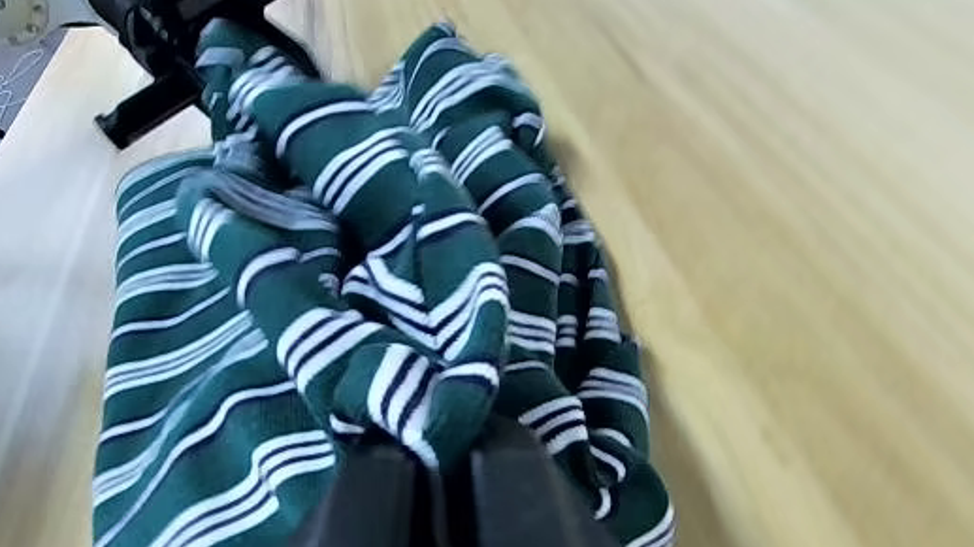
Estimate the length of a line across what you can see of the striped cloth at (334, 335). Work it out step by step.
Physical size ≈ 15.1 cm
Edges: (103, 426), (595, 234)
Size in pixels = √((595 − 103)² + (426 − 234)²) = 528 px
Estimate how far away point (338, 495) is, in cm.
7.1
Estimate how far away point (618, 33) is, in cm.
25.9
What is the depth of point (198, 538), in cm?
11.1
